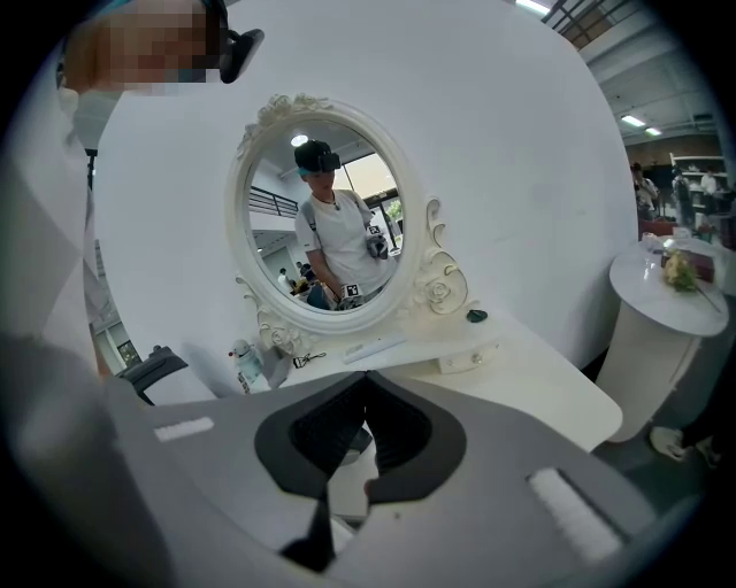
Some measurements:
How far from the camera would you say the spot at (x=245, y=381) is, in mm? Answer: 514 mm
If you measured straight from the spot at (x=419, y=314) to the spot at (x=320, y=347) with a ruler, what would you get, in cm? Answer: 32.4 cm
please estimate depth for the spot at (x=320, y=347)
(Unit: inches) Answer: 20.8 in
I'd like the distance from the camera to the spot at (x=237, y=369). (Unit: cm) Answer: 49.4 cm
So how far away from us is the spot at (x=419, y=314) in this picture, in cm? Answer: 47.5 cm
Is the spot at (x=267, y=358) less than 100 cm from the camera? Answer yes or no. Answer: yes
